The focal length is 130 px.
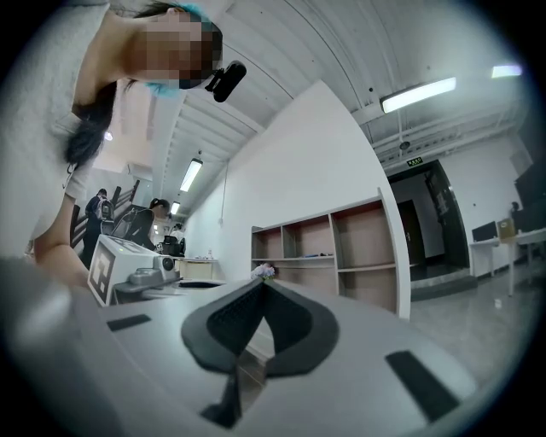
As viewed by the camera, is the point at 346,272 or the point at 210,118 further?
the point at 210,118

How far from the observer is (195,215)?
333.5 centimetres

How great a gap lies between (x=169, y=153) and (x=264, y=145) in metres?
1.962

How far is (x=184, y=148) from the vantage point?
1960 mm

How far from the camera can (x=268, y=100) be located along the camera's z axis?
134.9 centimetres

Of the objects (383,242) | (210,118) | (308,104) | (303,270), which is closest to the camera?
(383,242)

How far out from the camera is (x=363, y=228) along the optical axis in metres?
0.584

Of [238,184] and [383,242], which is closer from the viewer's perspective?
[383,242]

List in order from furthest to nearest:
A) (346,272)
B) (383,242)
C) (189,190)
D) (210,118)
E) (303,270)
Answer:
1. (189,190)
2. (210,118)
3. (303,270)
4. (346,272)
5. (383,242)

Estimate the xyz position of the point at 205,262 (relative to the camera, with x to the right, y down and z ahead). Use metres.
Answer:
(-0.727, 0.495, 1.314)

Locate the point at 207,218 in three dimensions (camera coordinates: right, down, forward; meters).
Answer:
(-1.261, -0.002, 2.456)

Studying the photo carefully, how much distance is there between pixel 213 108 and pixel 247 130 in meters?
0.602

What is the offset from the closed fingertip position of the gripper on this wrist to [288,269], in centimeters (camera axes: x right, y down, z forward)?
(13.6, 30.7, 76.2)

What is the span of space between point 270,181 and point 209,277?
4.093ft

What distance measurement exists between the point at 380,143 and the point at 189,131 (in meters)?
3.227

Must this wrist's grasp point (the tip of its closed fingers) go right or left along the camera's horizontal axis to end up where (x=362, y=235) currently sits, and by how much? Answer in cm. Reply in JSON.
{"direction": "right", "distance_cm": 47.8}

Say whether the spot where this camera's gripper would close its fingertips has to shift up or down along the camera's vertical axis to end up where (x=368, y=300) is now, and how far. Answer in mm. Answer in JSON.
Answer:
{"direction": "down", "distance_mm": 352}

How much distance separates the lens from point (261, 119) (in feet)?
5.351

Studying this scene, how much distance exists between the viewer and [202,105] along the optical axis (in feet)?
4.292

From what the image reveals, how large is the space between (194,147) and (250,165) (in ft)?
4.176

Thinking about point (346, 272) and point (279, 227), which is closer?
point (346, 272)

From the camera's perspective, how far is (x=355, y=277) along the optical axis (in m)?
0.557

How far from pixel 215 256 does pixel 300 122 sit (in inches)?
80.63

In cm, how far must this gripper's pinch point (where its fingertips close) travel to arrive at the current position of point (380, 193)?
61.4

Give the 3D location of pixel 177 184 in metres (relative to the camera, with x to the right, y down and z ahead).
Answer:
(-2.419, -0.874, 2.912)

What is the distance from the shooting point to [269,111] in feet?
4.957

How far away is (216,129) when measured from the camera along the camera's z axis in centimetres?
171.0
